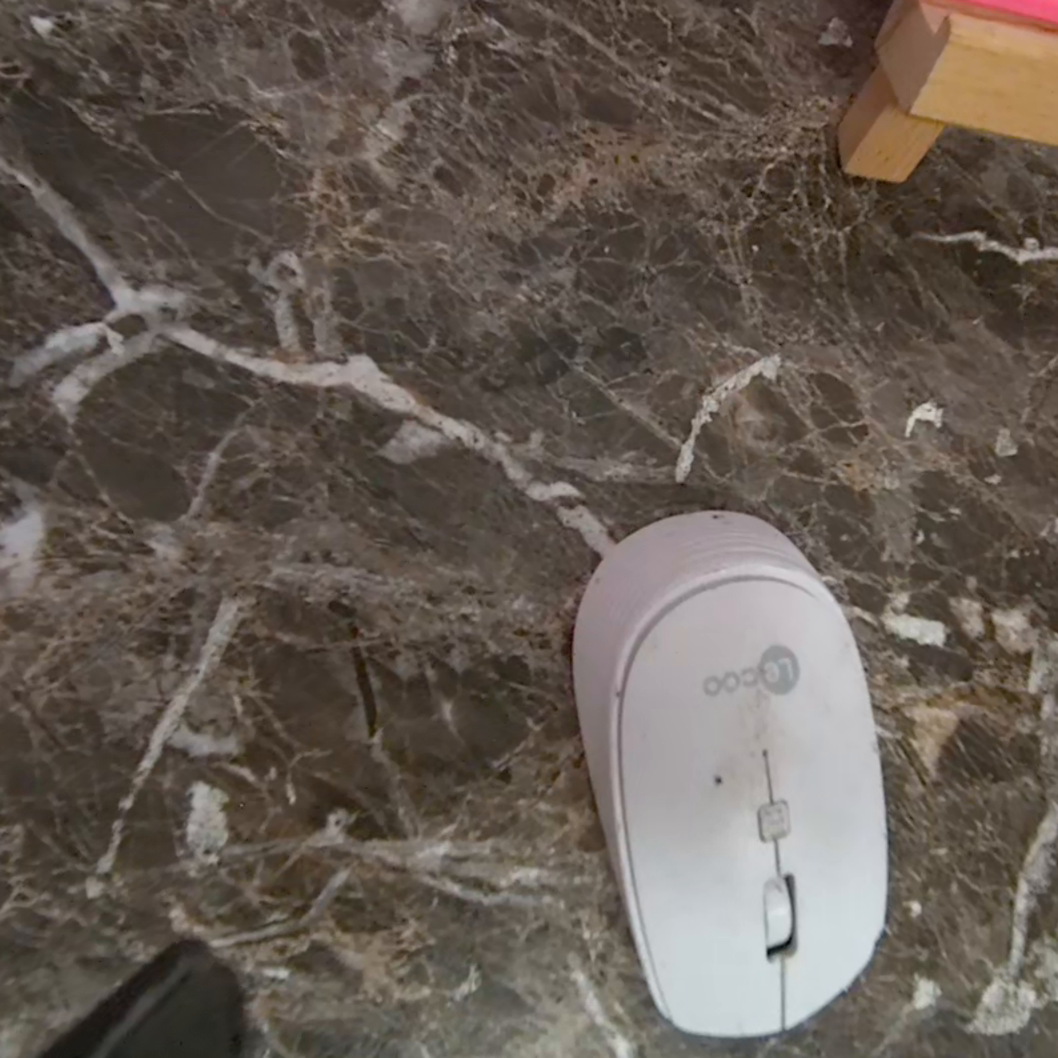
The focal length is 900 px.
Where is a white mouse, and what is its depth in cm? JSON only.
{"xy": [718, 670], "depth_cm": 17.0}
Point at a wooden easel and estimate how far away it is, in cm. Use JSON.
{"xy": [976, 71], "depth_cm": 18.2}
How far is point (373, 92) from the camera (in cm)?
20.2
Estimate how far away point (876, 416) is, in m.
0.226
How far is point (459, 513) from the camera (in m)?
0.191
